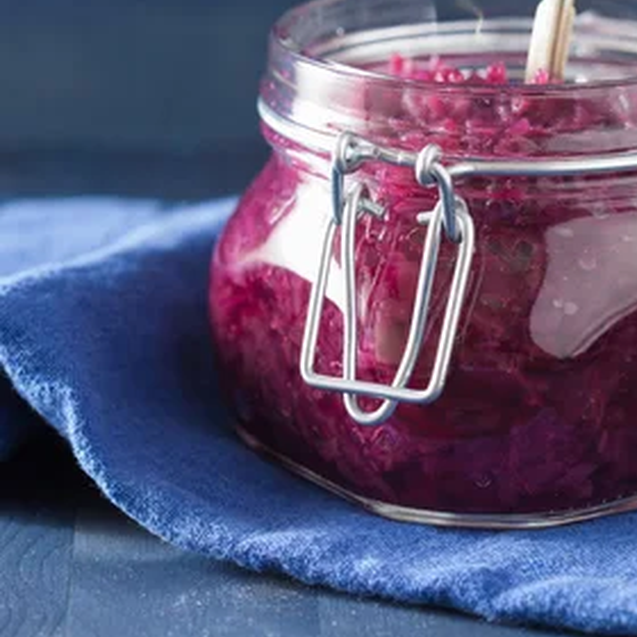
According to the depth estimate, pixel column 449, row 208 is 54 cm from the camera.
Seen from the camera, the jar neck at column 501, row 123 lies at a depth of 55 cm.
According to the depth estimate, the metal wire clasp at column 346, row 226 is 55 cm from the camera.
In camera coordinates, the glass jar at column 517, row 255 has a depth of 55 cm.
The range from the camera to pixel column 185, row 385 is 61 cm.
